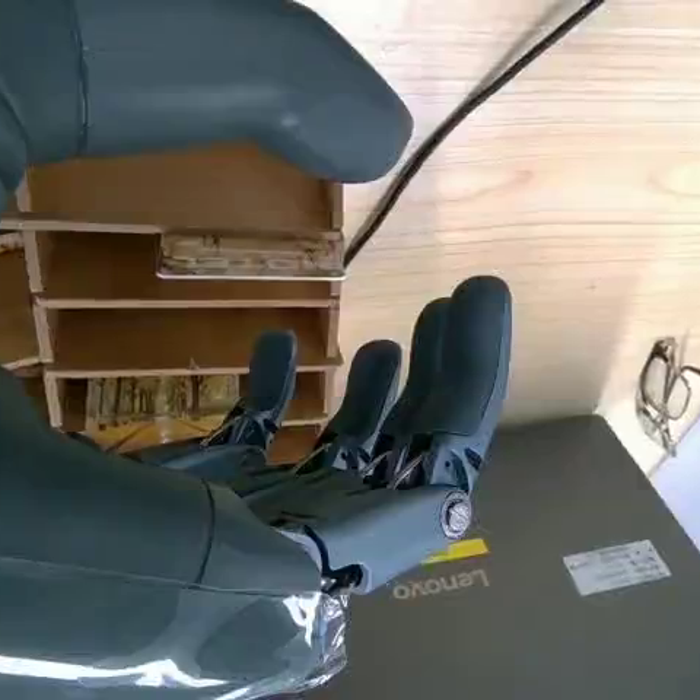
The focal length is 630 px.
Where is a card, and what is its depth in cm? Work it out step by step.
Pixel: (250, 258)
Edges: (159, 254), (340, 257)
Size in pixels = √((340 − 159)² + (257 − 254)²) = 181 px
Physical size ≈ 5.6 cm
Depth = focal length × physical size / size in pixels = 630 × 5.6 / 181 = 19.5 cm
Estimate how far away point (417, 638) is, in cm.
36.2
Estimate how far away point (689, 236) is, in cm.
39.5
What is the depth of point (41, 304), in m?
0.200
